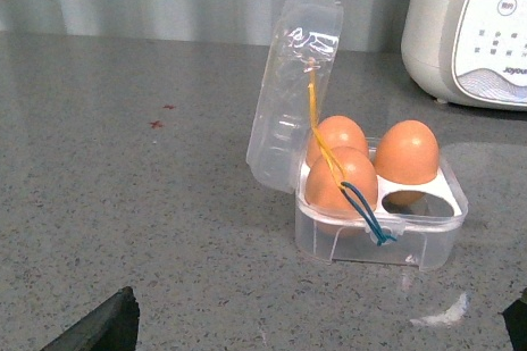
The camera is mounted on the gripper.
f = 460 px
1. The box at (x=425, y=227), the egg at (x=340, y=131): which is nearer to the fingertips?
a: the box b: the egg
a
